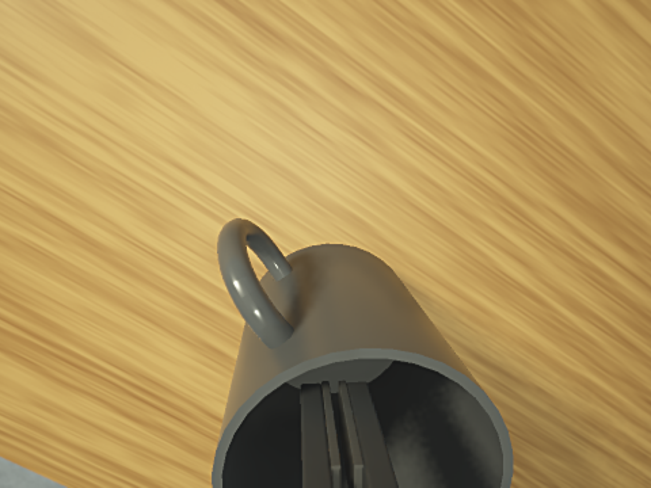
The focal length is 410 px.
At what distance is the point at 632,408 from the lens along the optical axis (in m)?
0.259

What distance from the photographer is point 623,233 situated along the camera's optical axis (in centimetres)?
22.8

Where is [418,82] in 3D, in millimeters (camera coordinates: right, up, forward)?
(43, 76, 198)

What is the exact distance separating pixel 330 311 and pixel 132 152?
129mm

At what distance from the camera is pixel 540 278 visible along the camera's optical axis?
0.757 feet

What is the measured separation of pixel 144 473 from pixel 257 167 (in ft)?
0.640

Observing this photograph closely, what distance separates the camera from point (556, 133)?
8.29 inches

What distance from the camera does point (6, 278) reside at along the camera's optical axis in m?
0.205

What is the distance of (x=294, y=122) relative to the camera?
0.198m

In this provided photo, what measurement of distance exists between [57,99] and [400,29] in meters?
0.161

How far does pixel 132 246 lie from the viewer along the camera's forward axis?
0.206 m

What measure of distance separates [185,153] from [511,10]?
16.5cm

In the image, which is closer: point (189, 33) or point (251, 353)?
point (251, 353)

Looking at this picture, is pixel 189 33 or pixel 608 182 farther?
pixel 608 182

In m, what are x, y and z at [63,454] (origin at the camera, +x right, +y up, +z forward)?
(-0.154, -0.124, 0.235)

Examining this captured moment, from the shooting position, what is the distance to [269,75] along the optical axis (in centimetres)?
19.1
